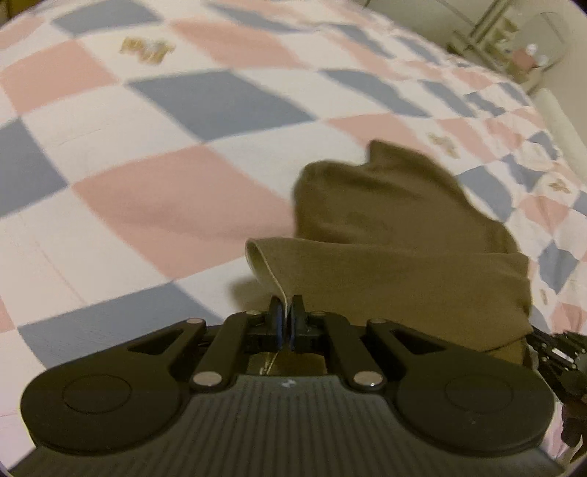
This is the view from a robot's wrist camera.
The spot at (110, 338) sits 0.155 metres from the camera.
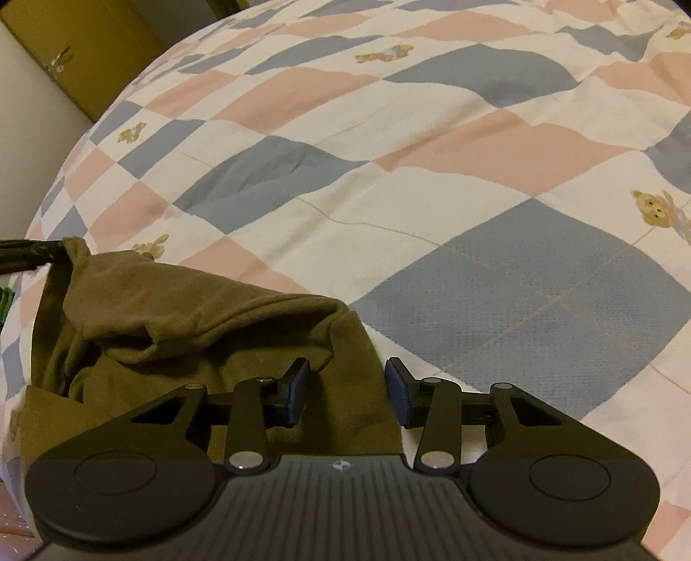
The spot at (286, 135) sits 0.307 metres from the camera.
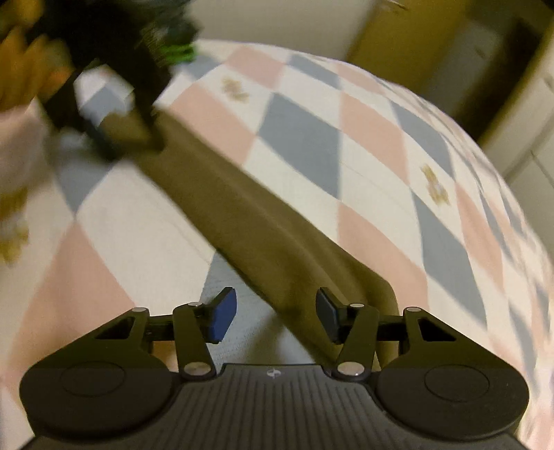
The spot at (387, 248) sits 0.269 metres from the camera.
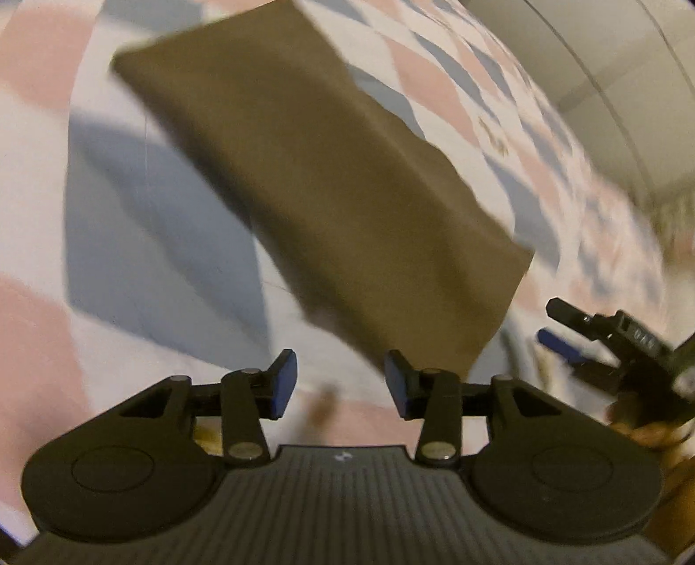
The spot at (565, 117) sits 1.460 metres from the camera.
